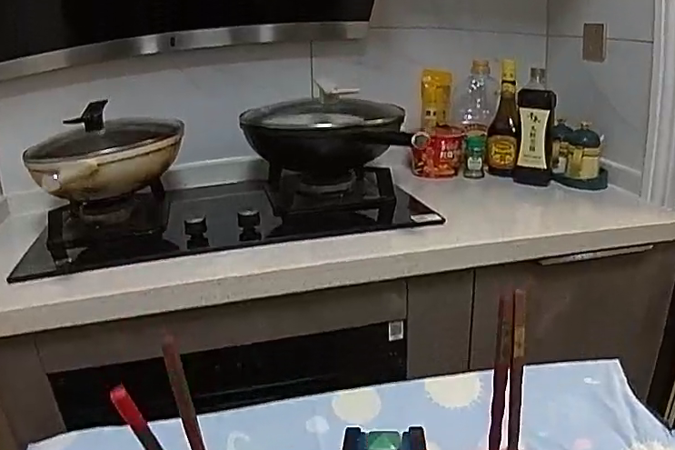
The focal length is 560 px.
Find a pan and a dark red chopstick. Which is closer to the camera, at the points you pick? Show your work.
Pan: pixel (329, 135), depth: about 94.8 cm
Dark red chopstick: pixel (167, 345), depth: about 26.5 cm
Depths: 26.5 < 94.8
Closer: dark red chopstick
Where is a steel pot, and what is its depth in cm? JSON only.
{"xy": [102, 160], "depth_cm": 83.0}
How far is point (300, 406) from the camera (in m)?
0.581
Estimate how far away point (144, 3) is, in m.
0.974
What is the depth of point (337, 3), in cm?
111.8
